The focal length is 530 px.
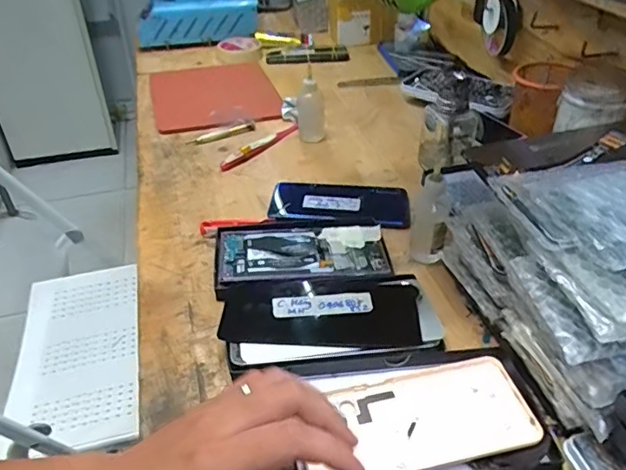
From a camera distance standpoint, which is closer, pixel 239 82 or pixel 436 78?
pixel 436 78

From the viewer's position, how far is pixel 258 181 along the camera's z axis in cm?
64.9

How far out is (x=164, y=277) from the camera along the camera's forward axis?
0.514 metres

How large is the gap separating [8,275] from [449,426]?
1.522 metres

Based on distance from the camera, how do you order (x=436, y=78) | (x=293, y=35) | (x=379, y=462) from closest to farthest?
(x=379, y=462)
(x=436, y=78)
(x=293, y=35)

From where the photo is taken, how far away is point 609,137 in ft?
1.306

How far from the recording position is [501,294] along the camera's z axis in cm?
41.1

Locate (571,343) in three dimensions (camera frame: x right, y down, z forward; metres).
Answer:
(0.155, 0.065, 0.320)

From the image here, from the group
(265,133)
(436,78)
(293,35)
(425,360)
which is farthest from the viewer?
(293,35)

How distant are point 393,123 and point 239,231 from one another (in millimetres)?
336

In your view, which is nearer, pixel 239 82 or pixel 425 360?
pixel 425 360

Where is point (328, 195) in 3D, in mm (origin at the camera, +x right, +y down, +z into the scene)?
(17, -45, 608)

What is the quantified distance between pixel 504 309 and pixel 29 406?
0.660m

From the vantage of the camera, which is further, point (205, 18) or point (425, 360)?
point (205, 18)

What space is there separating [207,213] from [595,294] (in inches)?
16.38

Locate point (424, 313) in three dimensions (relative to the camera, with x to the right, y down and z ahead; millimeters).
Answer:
(95, 67, 451)

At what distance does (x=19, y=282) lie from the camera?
155.7 cm

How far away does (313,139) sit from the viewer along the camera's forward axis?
722 mm

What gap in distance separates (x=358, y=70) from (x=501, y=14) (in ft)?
0.969

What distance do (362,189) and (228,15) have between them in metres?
0.542

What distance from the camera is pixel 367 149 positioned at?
711mm

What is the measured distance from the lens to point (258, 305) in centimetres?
45.4

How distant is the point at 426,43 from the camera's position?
0.948 metres
